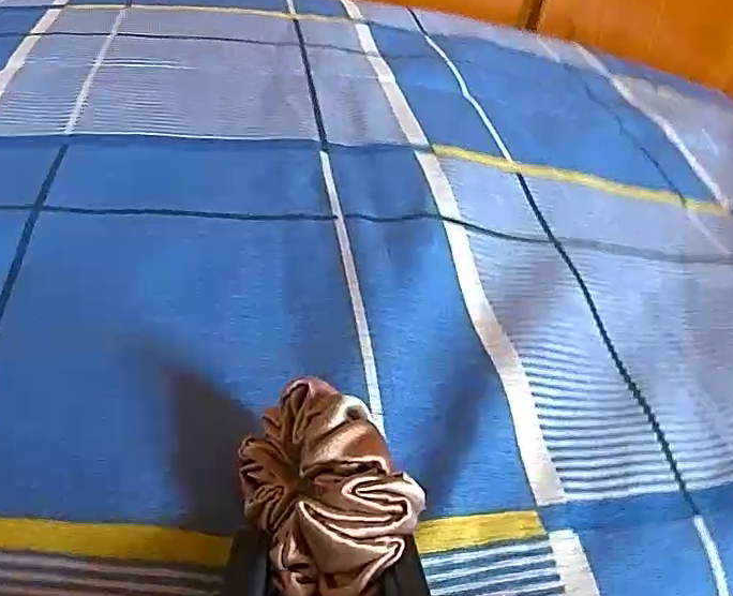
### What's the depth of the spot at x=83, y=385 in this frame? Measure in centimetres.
The spot at x=83, y=385 sits about 13.9 cm away.

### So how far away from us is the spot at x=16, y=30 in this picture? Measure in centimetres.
Somewhere near 29.0 cm.

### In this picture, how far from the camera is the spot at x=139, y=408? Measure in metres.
I'd say 0.138 m.

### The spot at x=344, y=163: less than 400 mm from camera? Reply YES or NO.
YES.

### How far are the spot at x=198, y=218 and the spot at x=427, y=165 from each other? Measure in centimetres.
Approximately 9.5 cm.

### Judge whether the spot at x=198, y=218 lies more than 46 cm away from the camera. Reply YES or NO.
NO.

